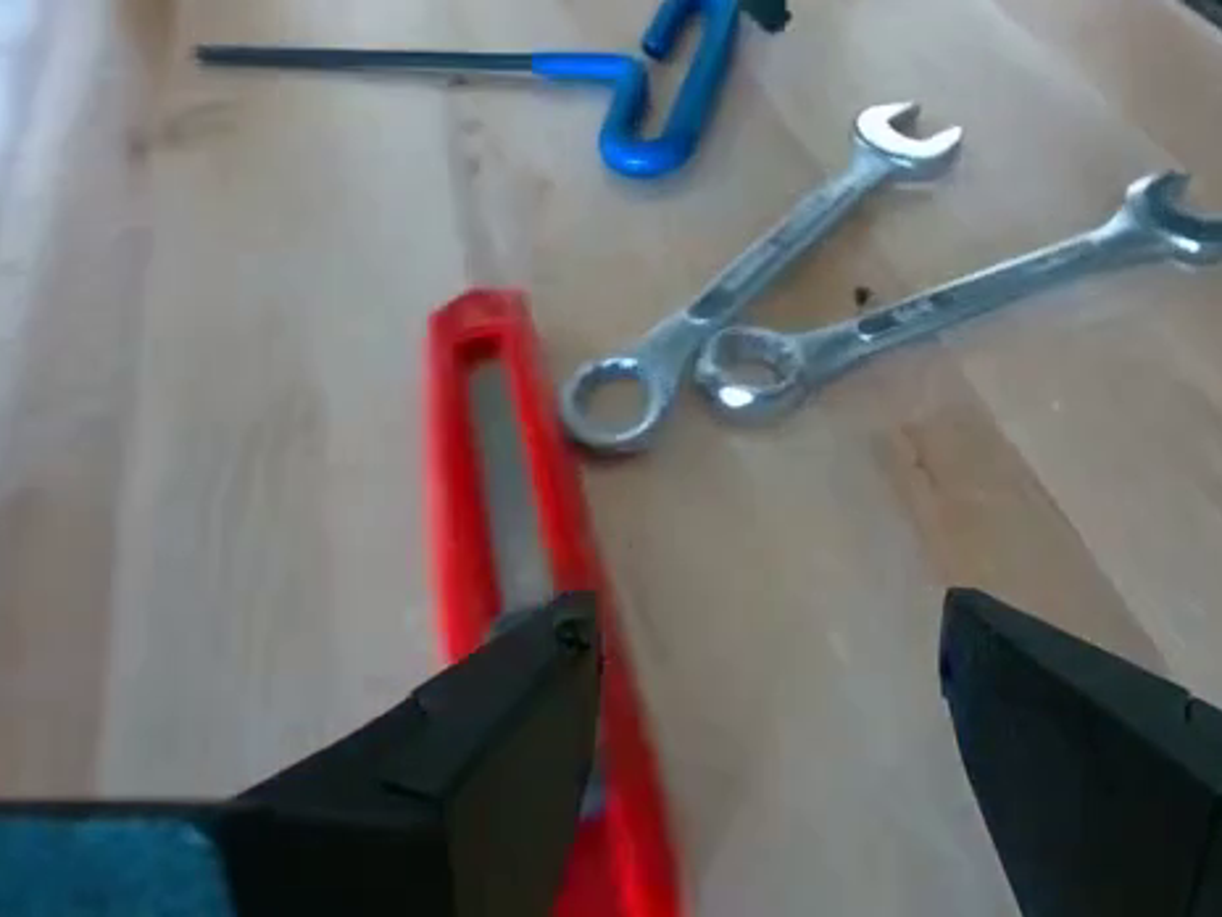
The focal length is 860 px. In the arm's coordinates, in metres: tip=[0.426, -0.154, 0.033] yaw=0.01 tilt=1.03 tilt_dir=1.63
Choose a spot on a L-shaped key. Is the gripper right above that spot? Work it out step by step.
L-shaped key: pixel (427, 61)
Where the gripper would land: (788, 746)
Error right in the image: about -0.103 m
Error up in the image: about 0.223 m
Image right, in the arm's axes = (cos(yaw), sin(yaw)) = (cos(0.01), sin(0.01)) = (1.000, 0.010)
Image up, in the arm's axes = (-sin(yaw), cos(yaw)) = (-0.010, 1.000)
Move = error right * image right + error up * image up = -0.103 * (1.000, 0.010) + 0.223 * (-0.010, 1.000) = (-0.105, 0.222) m
Target = tip + move = (0.426, -0.154) + (-0.105, 0.222) = (0.321, 0.068) m
Distance to move = sqrt((-0.105)^2 + 0.222^2) = 0.246 m
Lined up (within 0.02 m)? 0.246 >= 0.02, so no
